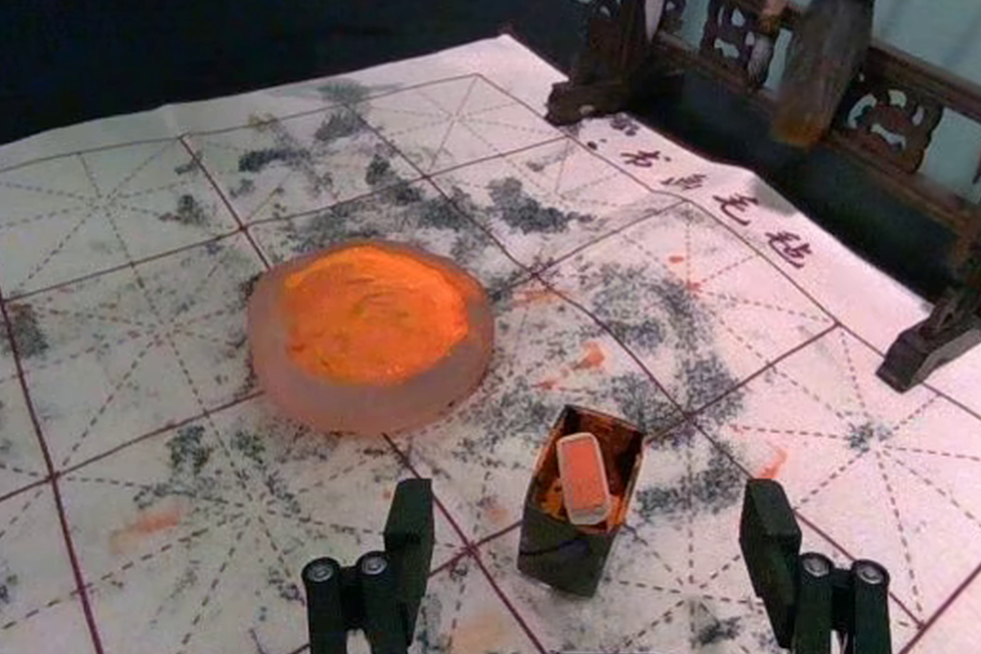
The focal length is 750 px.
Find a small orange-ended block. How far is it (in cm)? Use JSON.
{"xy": [581, 479], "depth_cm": 17.9}
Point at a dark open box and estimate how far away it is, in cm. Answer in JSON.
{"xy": [568, 557], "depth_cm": 20.9}
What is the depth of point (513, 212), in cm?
38.5
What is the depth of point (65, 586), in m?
0.214
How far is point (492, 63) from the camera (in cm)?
52.6
